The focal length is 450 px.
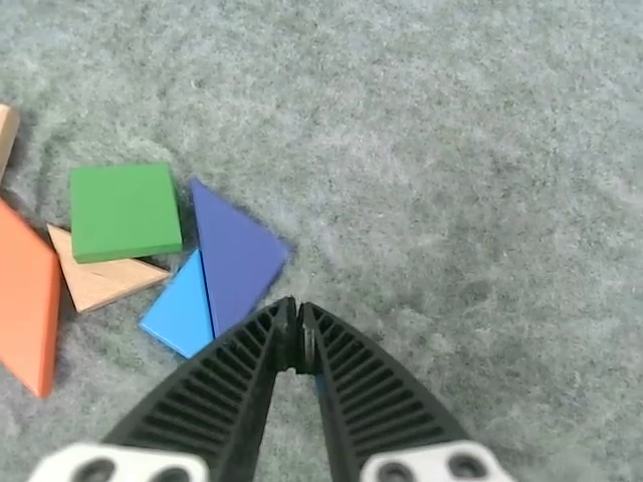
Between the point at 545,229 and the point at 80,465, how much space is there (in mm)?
196

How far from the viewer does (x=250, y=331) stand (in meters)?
0.118

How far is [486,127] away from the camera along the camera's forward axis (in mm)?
215

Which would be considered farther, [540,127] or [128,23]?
[540,127]

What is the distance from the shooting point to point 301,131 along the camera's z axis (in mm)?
196

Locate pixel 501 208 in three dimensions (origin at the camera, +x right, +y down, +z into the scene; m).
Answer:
(0.077, -0.015, 0.205)

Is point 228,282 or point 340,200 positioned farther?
point 340,200

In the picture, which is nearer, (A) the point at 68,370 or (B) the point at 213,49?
(A) the point at 68,370

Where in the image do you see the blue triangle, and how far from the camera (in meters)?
(181, 311), 0.162 meters

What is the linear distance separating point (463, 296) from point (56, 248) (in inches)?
6.17

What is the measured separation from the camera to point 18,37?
0.603ft

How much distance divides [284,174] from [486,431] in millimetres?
130

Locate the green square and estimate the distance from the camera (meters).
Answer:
(126, 210), 0.162 meters

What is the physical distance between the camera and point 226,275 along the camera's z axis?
6.60 inches

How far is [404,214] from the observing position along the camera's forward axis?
195 millimetres

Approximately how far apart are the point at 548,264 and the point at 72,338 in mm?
193

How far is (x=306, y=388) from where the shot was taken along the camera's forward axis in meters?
0.172

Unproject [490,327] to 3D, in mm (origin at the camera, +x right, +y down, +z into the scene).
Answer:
(66, 36, 189)

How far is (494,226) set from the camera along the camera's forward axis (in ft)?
0.662
